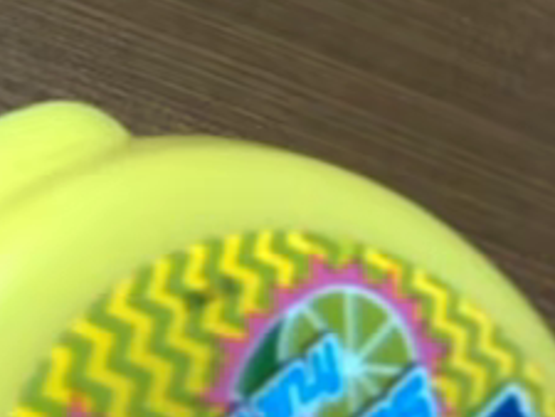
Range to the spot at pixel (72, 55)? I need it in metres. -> Roughly 0.182 meters.
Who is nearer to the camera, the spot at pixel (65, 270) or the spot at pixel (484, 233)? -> The spot at pixel (65, 270).
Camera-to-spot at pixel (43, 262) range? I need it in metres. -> Roughly 0.059 meters.
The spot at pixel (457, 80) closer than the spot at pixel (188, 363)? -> No.
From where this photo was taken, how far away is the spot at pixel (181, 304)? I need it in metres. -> Roughly 0.063 meters.
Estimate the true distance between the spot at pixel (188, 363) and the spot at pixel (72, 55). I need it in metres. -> Roughly 0.136 meters.
